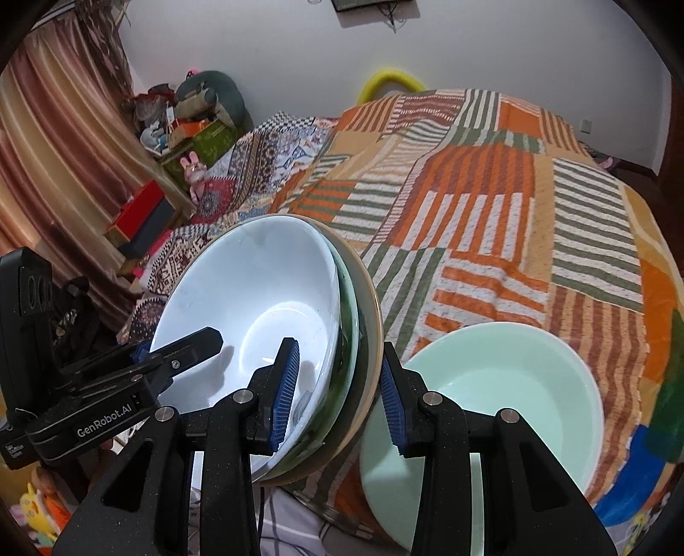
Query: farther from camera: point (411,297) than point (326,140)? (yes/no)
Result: no
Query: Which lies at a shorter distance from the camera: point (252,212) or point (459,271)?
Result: The nearer one is point (459,271).
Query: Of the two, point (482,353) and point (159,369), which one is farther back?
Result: I think point (482,353).
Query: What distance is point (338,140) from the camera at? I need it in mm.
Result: Point (338,140) sits about 621 mm away.
